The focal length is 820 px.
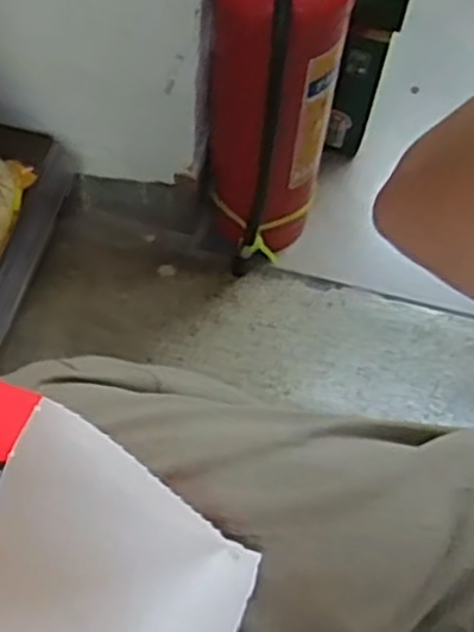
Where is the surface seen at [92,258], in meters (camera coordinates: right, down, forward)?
(-0.192, -0.076, 1.072)

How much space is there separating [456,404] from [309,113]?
15.14 inches

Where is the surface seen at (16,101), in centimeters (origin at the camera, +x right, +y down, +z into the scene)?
(-26.0, -25.3, 94.1)

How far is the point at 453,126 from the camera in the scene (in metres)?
0.301

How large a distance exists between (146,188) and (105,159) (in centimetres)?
8.2

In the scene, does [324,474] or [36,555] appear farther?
[324,474]

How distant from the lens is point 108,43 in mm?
842

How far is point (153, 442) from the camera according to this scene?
43.9 centimetres

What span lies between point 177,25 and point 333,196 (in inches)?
17.20

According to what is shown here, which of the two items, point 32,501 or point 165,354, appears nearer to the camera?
point 32,501

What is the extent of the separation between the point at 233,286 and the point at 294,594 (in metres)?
0.664

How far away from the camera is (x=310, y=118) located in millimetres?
870

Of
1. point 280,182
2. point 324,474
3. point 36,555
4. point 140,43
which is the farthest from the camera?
point 280,182

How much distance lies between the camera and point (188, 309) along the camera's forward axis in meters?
1.035

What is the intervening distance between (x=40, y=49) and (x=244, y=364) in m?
0.433

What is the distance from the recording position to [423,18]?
134.5 cm

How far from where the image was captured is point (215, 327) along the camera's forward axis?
102.6cm

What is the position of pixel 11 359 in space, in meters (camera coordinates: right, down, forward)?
(-0.297, 0.057, 1.057)

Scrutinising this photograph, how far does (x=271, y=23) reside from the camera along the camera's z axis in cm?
74.9

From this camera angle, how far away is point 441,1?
4.400ft

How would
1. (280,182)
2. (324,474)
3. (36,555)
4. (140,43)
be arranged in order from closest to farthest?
1. (36,555)
2. (324,474)
3. (140,43)
4. (280,182)

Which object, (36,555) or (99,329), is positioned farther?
(99,329)

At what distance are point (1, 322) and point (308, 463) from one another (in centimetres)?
73.4
